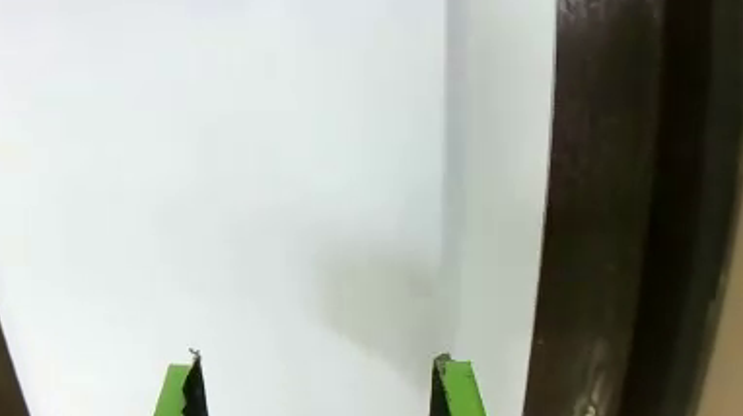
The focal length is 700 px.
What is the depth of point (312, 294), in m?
0.206
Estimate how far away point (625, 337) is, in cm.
16.9
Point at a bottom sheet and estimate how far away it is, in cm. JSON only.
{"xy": [500, 39], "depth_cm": 15.6}
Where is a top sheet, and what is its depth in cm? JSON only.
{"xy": [193, 137], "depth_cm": 20.3}
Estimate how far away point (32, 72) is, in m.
0.220
